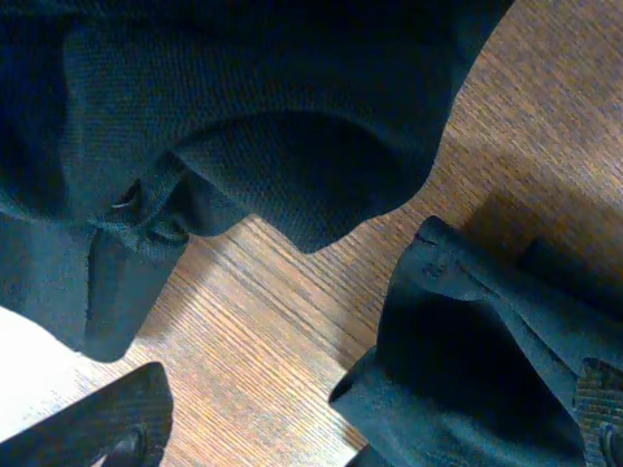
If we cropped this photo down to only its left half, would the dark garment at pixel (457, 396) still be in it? no
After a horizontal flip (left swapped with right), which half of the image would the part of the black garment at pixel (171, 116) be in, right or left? right
